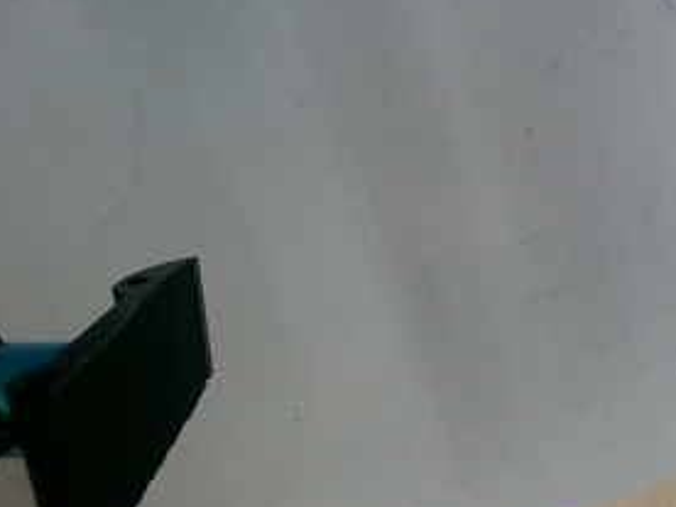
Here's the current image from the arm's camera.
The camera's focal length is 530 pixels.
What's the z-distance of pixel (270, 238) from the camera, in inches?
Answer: 8.7
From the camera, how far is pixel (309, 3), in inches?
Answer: 7.7
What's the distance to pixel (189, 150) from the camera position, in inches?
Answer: 8.4
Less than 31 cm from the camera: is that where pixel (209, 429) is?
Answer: Yes.
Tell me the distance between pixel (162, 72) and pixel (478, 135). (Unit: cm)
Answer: 12.3
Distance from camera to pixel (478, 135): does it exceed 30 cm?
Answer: No.
